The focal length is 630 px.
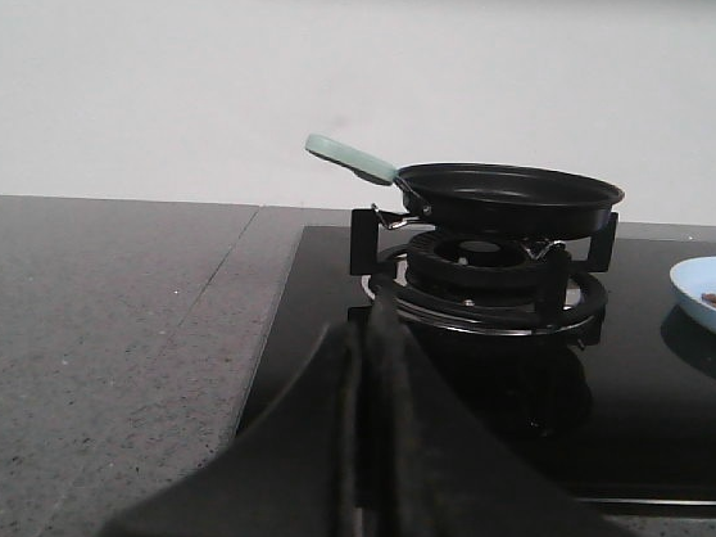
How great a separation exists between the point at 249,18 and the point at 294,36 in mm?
52

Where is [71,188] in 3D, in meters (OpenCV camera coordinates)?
(-0.335, -0.094, 0.745)

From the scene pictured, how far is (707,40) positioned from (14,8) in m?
0.76

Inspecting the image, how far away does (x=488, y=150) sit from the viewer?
0.73 m

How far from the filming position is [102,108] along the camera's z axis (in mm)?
712

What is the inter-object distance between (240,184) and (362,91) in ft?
0.59

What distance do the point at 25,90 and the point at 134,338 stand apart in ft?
1.49

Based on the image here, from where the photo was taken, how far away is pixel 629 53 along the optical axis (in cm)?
68.7

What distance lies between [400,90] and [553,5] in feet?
0.62

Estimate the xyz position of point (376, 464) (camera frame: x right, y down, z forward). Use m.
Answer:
(0.003, 0.030, 0.099)

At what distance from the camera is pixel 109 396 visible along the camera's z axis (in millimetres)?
335

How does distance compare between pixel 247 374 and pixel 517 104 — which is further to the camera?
pixel 517 104

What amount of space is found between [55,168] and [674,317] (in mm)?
660

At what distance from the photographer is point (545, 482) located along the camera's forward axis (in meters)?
0.07

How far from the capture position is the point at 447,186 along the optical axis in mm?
529

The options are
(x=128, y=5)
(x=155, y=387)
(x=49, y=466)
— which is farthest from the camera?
(x=128, y=5)

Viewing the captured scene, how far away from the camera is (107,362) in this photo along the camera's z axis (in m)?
0.37

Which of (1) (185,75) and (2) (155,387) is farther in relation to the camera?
(1) (185,75)

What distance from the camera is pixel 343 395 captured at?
3.61 inches

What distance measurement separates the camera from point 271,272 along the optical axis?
1.729 ft

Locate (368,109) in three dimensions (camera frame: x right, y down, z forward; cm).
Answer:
(1.2, -18.2, 71.1)

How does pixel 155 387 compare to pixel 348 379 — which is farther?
pixel 155 387

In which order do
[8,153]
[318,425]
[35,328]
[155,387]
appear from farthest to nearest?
[8,153] → [35,328] → [155,387] → [318,425]
